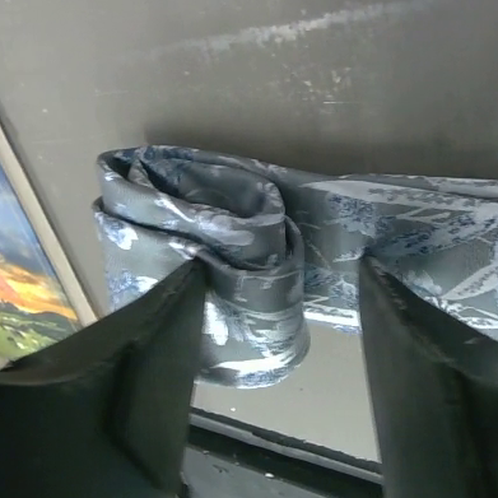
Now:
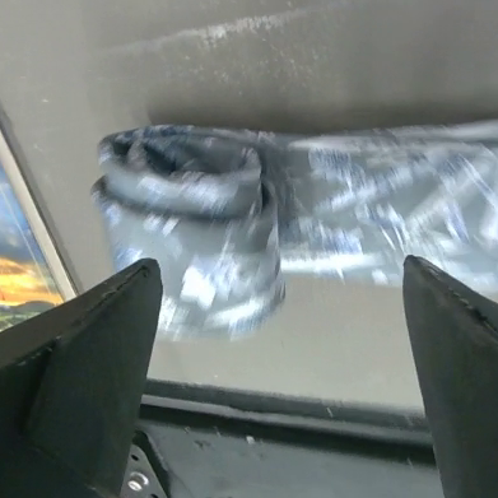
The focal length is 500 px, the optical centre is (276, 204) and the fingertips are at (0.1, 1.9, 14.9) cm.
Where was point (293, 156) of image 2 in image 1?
[308, 198]
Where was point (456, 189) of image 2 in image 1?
out of view
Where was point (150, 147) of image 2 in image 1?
[152, 169]
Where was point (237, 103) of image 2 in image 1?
[243, 129]
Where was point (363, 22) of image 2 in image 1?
[398, 38]
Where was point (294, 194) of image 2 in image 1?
[311, 241]
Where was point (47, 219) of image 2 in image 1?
[59, 233]
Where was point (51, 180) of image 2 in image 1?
[58, 193]
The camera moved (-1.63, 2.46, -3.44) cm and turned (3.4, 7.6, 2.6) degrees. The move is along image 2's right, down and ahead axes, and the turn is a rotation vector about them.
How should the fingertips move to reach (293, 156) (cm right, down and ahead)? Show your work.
Same point in image 1: (308, 198)
Lens distortion: small
With the camera's turn undone = (308, 198) rotated by (-3.4, -7.6, -2.6) degrees = (242, 228)
Parallax in y = 228 - 156 = 72 px
Pixels from centre = 228 - 204 = 24 px
Depth = (focal length · move down - pixels from centre · move ahead) / parallax = (500 · 2.46 - 24 · (-3.44)) / 72 = (1230 - (-82.56)) / 72 = 1312.56 / 72 = 18.2 cm
Right of the camera = (x - centre x) · depth / focal length = (293 - 276) · 18.2 / 500 = 0.6 cm
Down from the camera = (y - centre y) · depth / focal length = (156 - 204) · 18.2 / 500 = -1.7 cm
Offset = (right, down, depth) - fingertips = (0.6, -1.7, 18.2) - (0.1, 1.9, 14.9) = (0.5, -3.6, 3.3) cm
Would closing now pinch that exact spot? no
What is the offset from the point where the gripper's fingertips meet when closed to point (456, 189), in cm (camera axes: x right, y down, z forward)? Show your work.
Same point in image 1: out of view, so can't triangulate
Estimated depth ≈ 16.3 cm
Right of the camera = (x - centre x) · depth / focal length = (456 - 276) · 16.3 / 500 = 5.9 cm
Down from the camera = (y - centre y) · depth / focal length = (189 - 204) · 16.3 / 500 = -0.5 cm
Offset = (right, down, depth) - fingertips = (5.9, -0.5, 16.3) - (0.1, 1.9, 14.9) = (5.8, -2.4, 1.4) cm
Would closing now pinch that exact spot? no
